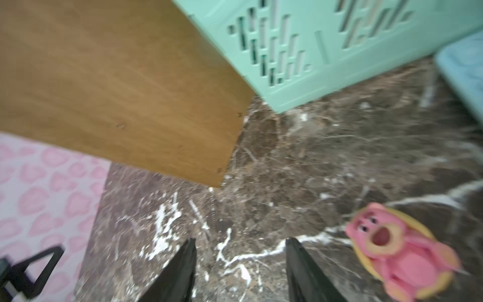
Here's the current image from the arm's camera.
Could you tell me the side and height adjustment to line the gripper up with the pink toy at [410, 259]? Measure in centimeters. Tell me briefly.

About 11.6 centimeters right and 2.5 centimeters down.

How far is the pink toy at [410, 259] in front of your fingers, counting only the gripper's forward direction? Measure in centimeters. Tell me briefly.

About 1.1 centimeters, forward only.

